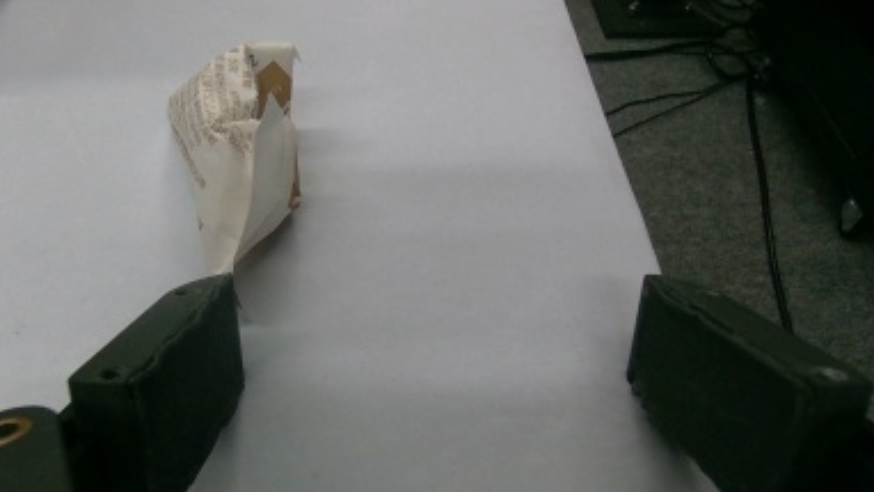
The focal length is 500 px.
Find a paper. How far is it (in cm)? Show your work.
Pixel: (232, 129)
Edge pixels: (187, 159), (296, 157)
Apparent size = sqrt((296 - 187)^2 + (159 - 157)^2) = 109 px
Actual size: about 2.3 cm
Depth = focal length * actual size / apparent size = 500 * 2.3 / 109 = 10.6 cm
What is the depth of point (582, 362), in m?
0.102
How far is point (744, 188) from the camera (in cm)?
96.1
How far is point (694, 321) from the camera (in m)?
0.072
